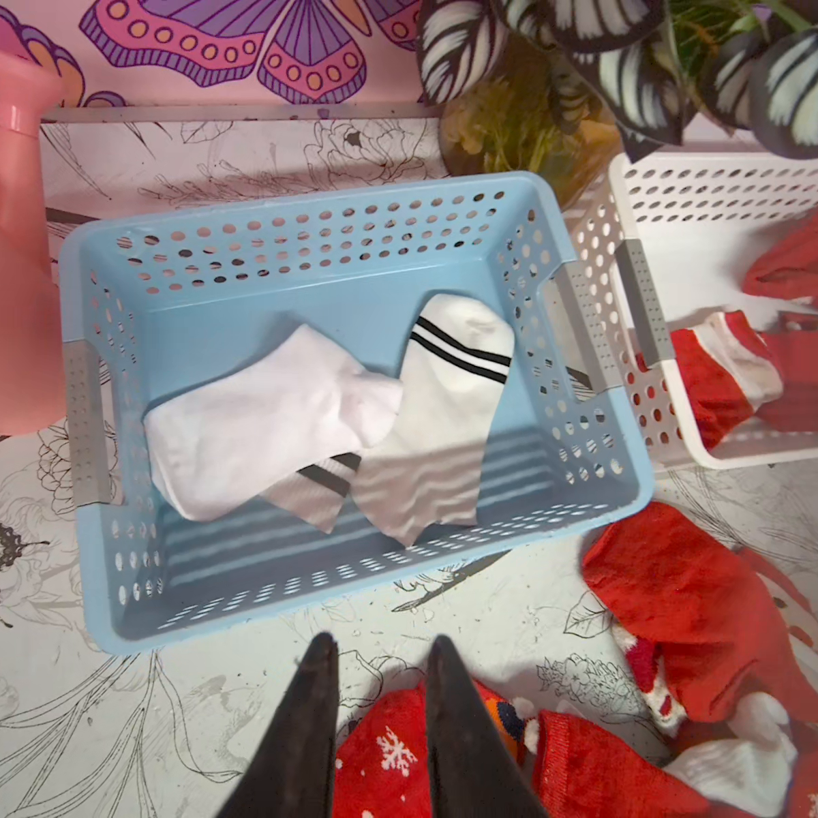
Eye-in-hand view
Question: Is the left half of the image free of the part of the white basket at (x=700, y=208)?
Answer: yes

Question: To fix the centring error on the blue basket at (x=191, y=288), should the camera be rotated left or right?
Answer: left

